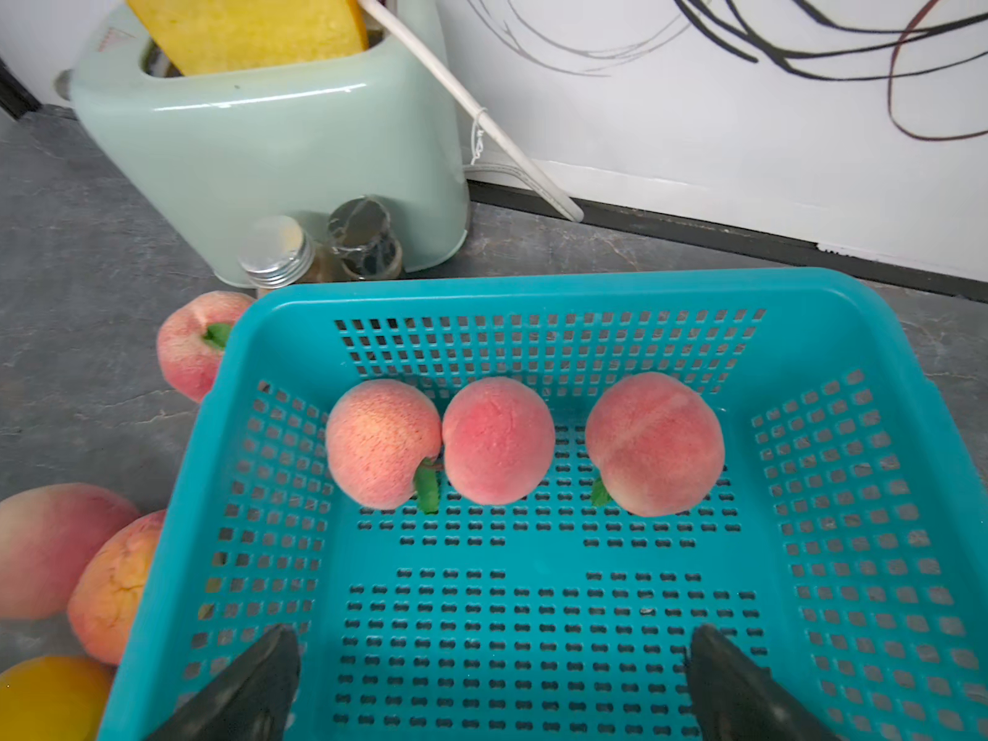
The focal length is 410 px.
**In the photo, does the pink peach seen at [193, 333] need to be moved right or left to come in line with the stationary gripper?**
Right.

**Taking the orange-red peach seen at [498, 423] as the fixed target, in which direction, right or left, must the pink peach seen at [193, 333] travel within the frame?**
Right.

**Tell me the move, in the camera's own directions (left/right, up/down, forward/back), that brings the basket seen at [510, 621] to where the pink peach seen at [193, 333] is.**
Left by 214 millimeters, up by 167 millimeters, forward by 26 millimeters.

**Is a 62 millimeters forward movement of the gripper going to undershoot the orange-red peach seen at [498, 423] with the fingertips?**
Yes.

**The basket seen at [510, 621] remains still. In the picture, must the orange-red peach seen at [498, 423] travel down or up to get to it?**
Down.

